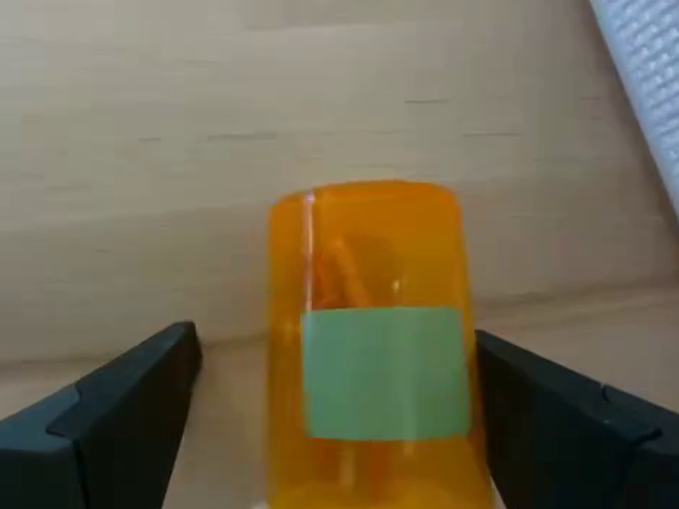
[request] In this image, is the orange pill bottle at 372,345 less than 1.6 centimetres from the tips of the fingers? (Y/N)
[reply] N
